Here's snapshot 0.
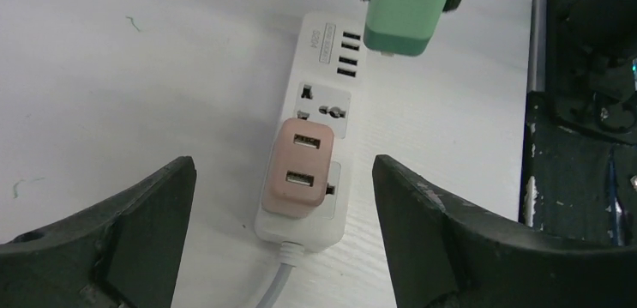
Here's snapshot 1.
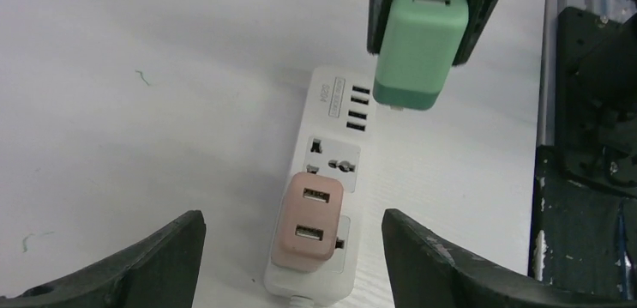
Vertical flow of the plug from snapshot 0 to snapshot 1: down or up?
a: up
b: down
b: down
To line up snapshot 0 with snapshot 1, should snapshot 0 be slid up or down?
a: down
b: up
a: down
